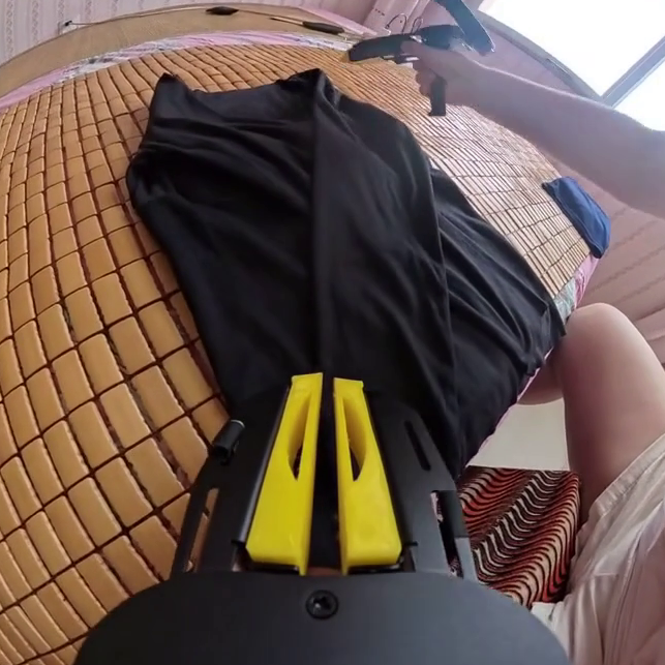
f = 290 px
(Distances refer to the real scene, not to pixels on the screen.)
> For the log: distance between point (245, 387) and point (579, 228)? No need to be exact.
0.82 meters
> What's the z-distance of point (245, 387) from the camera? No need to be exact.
0.17 meters
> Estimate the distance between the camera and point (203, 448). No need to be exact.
0.15 meters
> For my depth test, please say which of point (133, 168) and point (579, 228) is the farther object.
point (579, 228)
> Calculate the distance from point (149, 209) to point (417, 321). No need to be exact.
0.23 meters
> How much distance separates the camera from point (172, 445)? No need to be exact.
0.15 meters
